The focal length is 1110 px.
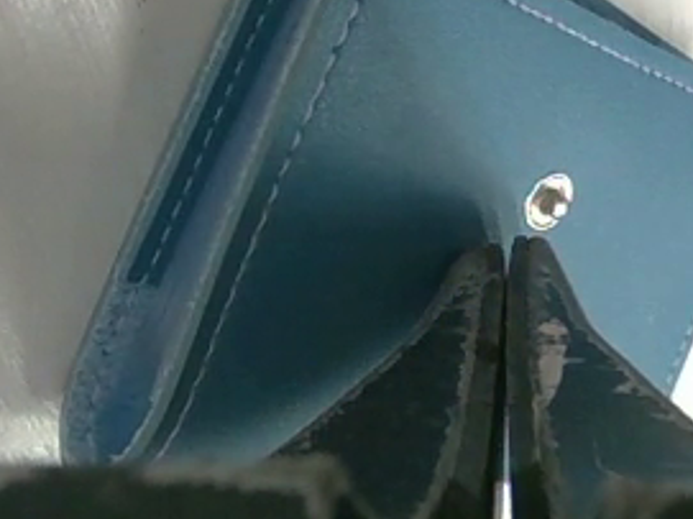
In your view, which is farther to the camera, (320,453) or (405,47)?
(405,47)

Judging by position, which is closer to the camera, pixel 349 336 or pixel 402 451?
pixel 402 451

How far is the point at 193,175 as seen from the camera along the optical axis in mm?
131

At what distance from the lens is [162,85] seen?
0.127 m

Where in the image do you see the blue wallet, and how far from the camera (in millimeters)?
(441,108), 128 millimeters

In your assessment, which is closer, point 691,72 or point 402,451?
point 402,451

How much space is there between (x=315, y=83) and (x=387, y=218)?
0.021m

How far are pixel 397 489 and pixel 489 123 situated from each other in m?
0.069

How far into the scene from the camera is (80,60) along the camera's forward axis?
0.394 feet

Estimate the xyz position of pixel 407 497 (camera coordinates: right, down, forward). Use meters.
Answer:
(0.004, 0.015, 0.072)

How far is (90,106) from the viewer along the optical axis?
123 millimetres

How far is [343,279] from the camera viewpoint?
0.420 feet

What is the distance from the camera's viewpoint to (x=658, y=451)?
79 mm

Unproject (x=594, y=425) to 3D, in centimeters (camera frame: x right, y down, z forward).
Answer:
(1.9, 1.3, 8.4)

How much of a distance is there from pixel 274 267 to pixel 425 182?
0.070ft

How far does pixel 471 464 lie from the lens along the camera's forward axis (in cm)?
8.1

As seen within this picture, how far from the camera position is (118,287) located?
133 mm

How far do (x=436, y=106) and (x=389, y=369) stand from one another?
3.9 cm
